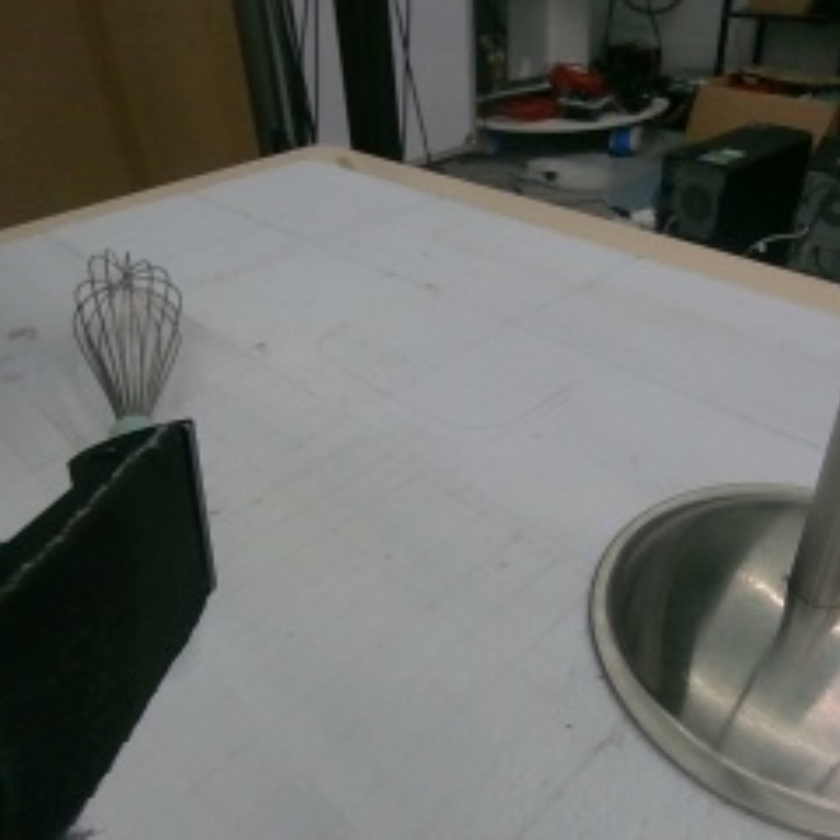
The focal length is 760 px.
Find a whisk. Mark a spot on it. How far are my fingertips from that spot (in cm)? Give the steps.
Where the fingertips would meet: at (535, 463), depth ≈ 11.2 cm
Whisk: at (127, 299), depth ≈ 49.3 cm
Ahead = object depth - fingertip depth = 49.3 - 11.2 = 38.1 cm
Right of the fingertips ≈ -23.5 cm
Down from the fingertips ≈ -8.4 cm
Total distance = √(ahead² + right² + down²) = √(38.1² + (-23.5)² + (-8.4)²) = 45.5 cm
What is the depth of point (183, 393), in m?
0.402
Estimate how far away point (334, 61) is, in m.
1.605
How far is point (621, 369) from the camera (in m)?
0.406
